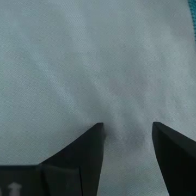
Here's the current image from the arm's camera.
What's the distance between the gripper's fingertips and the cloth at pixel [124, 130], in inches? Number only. 0.1
